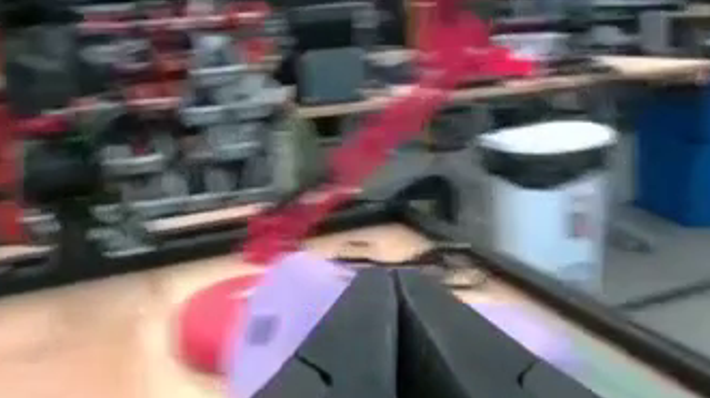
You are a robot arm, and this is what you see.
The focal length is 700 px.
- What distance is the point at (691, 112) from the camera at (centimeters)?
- about 285.5 cm
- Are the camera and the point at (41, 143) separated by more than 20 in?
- yes
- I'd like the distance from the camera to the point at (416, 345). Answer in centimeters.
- about 8.4 cm
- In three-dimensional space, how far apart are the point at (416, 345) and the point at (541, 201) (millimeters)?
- about 2201 mm
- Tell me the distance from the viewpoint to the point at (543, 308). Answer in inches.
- about 22.7 in
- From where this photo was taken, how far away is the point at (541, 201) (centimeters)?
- about 221.0 cm
